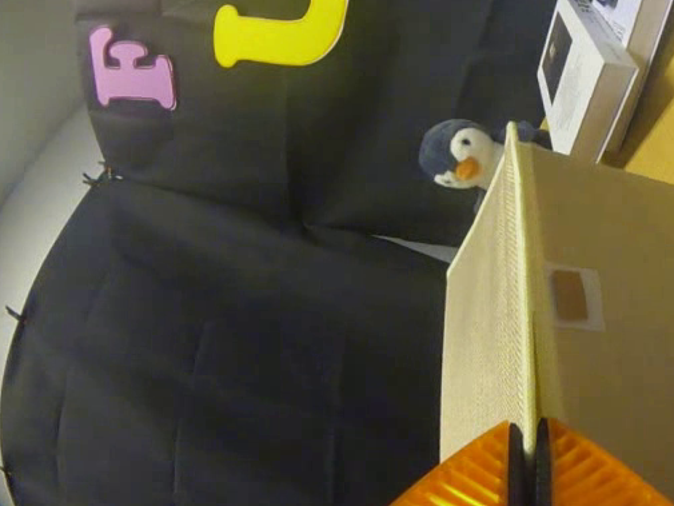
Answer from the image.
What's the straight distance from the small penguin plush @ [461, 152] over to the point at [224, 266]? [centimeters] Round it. around 79 cm
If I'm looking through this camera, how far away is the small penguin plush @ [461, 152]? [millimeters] around 542 mm
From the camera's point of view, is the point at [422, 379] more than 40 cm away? yes
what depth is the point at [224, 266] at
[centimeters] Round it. around 116 cm
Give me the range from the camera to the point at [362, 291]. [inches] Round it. around 44 in
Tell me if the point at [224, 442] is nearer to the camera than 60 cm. no
